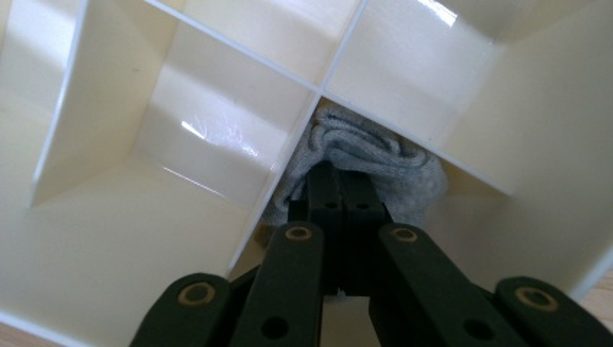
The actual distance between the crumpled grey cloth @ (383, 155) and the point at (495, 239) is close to four centimetres.
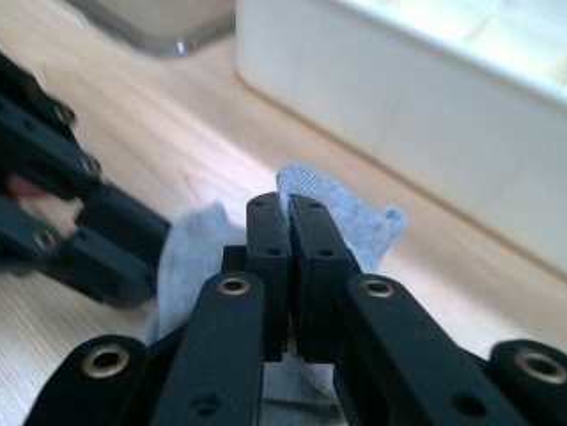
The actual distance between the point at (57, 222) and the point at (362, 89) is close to sixteen centimetres.
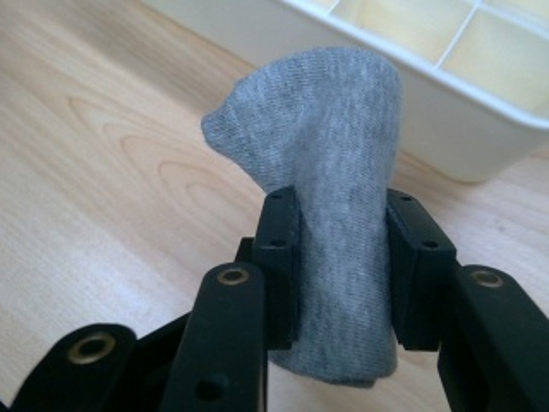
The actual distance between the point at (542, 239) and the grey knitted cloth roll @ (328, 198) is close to fifteen centimetres.
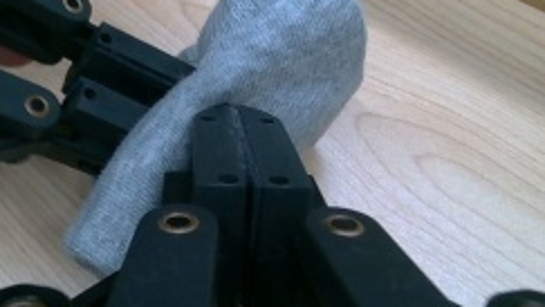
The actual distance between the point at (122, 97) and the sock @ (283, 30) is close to four centimetres.
